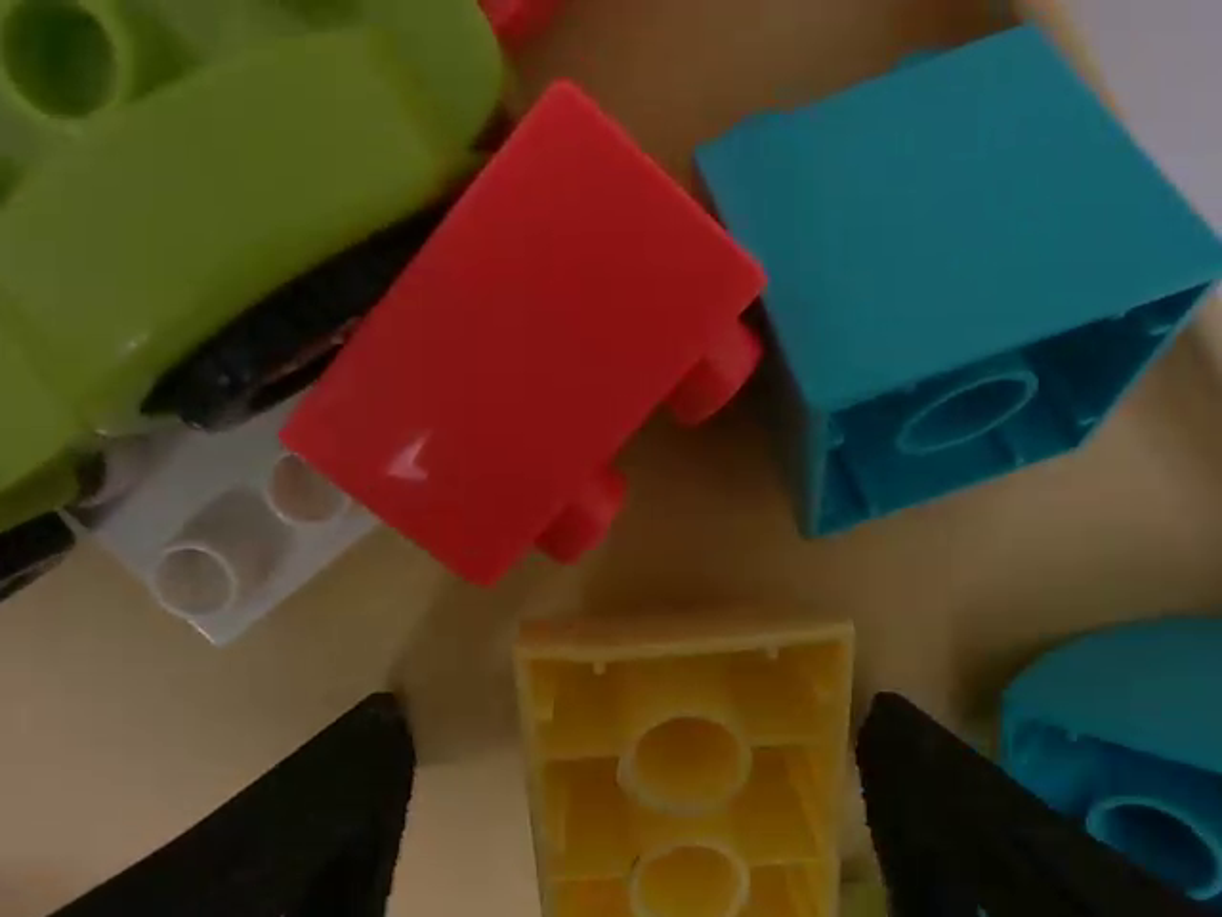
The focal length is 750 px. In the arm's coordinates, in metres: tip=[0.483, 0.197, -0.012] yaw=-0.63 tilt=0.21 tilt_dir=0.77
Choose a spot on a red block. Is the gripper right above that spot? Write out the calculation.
Red block: pixel (537, 335)
Where the gripper would land: (631, 736)
Error right in the image ≈ -0.007 m
Error up in the image ≈ 0.053 m
Image right, in the arm's axes = (cos(yaw), sin(yaw)) = (cos(-0.63), sin(-0.63)) = (0.808, -0.589)
Image up, in the arm's axes = (-sin(yaw), cos(yaw)) = (0.589, 0.808)
Move = error right × image right + error up × image up = -0.007 × (0.808, -0.589) + 0.053 × (0.589, 0.808) = (0.026, 0.047) m
Target = tip + move = (0.483, 0.197) + (0.026, 0.047) = (0.509, 0.244) m
Distance to move = √(0.026² + 0.047²) = 0.054 m
Lined up (within 0.02 m)? 0.054 ≥ 0.02, so no
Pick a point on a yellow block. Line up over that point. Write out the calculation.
Yellow block: pixel (688, 763)
Where the gripper would land: (631, 736)
Error right in the image ≈ 0.006 m
Error up in the image ≈ 0.007 m (measured in the arm's xy plane; from this camera angle, the point appears below the landing spot)
Image right, in the arm's axes = (cos(yaw), sin(yaw)) = (cos(-0.63), sin(-0.63)) = (0.808, -0.589)
Image up, in the arm's axes = (-sin(yaw), cos(yaw)) = (0.589, 0.808)
Move = error right × image right + error up × image up = 0.006 × (0.808, -0.589) + 0.007 × (0.589, 0.808) = (0.009, 0.002) m
Target = tip + move = (0.483, 0.197) + (0.009, 0.002) = (0.492, 0.199) m
Distance to move = √(0.009² + 0.002²) = 0.009 m
Lined up to begin with (within 0.02 m)? 0.009 < 0.02, so yes
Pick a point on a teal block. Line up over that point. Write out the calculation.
Teal block: pixel (946, 230)
Where the gripper would land: (631, 736)
Error right in the image ≈ 0.024 m
Error up in the image ≈ 0.060 m
Image right, in the arm's axes = (cos(yaw), sin(yaw)) = (cos(-0.63), sin(-0.63)) = (0.808, -0.589)
Image up, in the arm's axes = (-sin(yaw), cos(yaw)) = (0.589, 0.808)
Move = error right × image right + error up × image up = 0.024 × (0.808, -0.589) + 0.060 × (0.589, 0.808) = (0.055, 0.034) m
Target = tip + move = (0.483, 0.197) + (0.055, 0.034) = (0.538, 0.231) m
Distance to move = √(0.055² + 0.034²) = 0.065 m
Lined up to begin with (within 0.02 m)? 0.065 ≥ 0.02, so no
